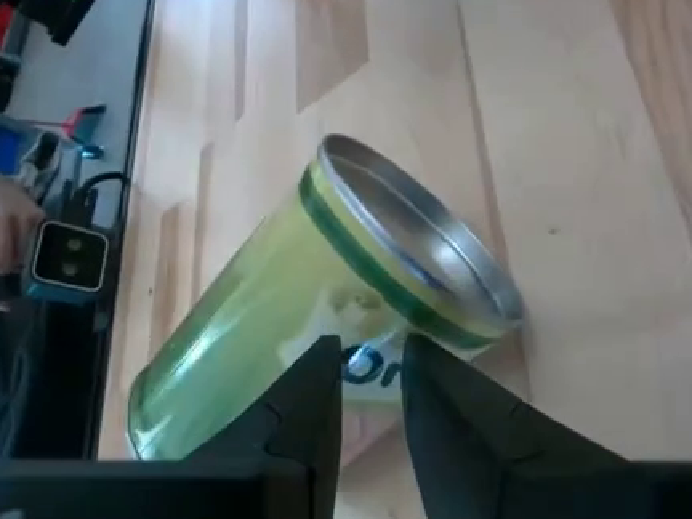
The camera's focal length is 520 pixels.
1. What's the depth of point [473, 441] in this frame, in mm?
66 mm or so.
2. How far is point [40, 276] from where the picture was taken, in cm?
The depth is 32.1 cm.
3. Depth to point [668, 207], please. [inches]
I'd say 5.1 in.
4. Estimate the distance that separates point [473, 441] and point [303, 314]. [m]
Somewhere around 0.058 m.
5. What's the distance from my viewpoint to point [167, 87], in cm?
The camera is 38.8 cm from point [167, 87].
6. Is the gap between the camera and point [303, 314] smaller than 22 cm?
yes
